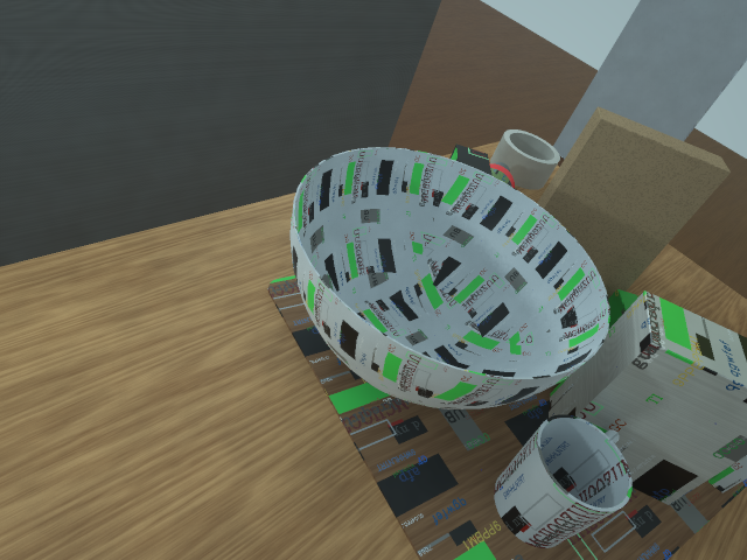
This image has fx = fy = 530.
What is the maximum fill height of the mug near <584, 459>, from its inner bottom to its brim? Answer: ~71 millimeters
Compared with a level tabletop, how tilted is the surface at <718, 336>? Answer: ~0 degrees
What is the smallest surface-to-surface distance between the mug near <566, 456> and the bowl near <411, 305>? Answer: ~21 millimeters
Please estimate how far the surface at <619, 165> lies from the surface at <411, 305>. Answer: ~257 millimeters
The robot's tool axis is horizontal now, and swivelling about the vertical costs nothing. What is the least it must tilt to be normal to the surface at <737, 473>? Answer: ~0 degrees
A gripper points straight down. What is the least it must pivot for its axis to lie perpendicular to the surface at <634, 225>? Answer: ~90 degrees
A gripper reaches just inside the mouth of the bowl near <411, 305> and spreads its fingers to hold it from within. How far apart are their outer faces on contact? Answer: ~254 millimeters
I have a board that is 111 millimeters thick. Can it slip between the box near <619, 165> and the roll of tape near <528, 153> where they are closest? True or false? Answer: true
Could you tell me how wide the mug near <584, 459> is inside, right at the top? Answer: ~67 millimeters
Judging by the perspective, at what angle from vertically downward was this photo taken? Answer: ~49 degrees
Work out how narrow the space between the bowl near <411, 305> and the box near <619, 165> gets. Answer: ~92 millimeters
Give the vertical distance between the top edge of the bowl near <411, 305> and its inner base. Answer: ~127 millimeters
